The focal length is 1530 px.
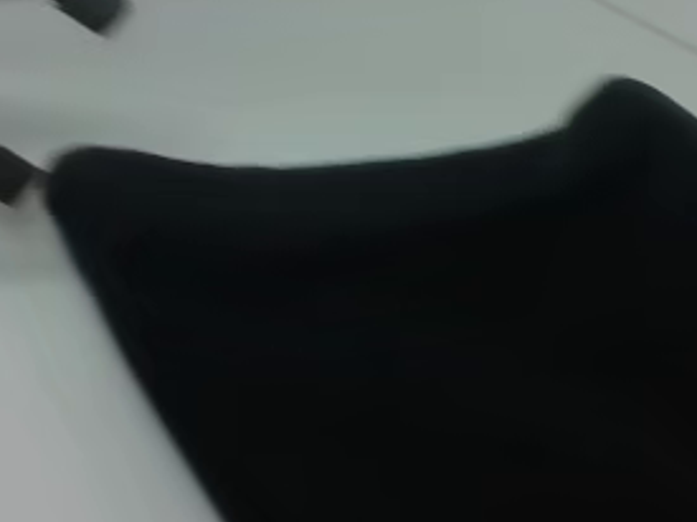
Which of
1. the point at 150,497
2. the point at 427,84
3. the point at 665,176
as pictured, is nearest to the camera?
the point at 150,497

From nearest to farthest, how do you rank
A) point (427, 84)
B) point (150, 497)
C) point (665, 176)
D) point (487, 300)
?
point (150, 497) < point (487, 300) < point (665, 176) < point (427, 84)

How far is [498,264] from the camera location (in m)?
0.474

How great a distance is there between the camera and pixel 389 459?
385mm

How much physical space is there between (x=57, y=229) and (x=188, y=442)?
137 millimetres

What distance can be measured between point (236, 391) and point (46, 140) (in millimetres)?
195

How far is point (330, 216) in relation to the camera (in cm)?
49.7

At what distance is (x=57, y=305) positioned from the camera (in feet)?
1.489

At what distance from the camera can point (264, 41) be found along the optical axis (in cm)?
67.3

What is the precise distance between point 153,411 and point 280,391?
0.034 meters

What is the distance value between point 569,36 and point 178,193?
25.3cm

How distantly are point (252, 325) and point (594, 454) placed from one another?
105 mm

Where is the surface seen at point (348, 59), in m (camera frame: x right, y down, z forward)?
(0.000, -0.087, 0.655)

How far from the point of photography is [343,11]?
2.338 ft

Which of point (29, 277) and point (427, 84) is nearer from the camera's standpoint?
point (29, 277)

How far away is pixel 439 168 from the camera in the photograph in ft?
1.764

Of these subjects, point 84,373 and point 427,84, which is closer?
point 84,373

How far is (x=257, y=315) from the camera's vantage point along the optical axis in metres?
0.443

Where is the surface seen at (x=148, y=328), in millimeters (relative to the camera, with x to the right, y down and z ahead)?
(-57, 19, 434)

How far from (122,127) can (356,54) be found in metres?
0.126

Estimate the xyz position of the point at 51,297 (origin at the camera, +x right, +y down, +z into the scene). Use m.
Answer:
(-0.088, 0.011, 0.459)

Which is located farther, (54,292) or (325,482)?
(54,292)

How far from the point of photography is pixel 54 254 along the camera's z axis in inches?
19.07
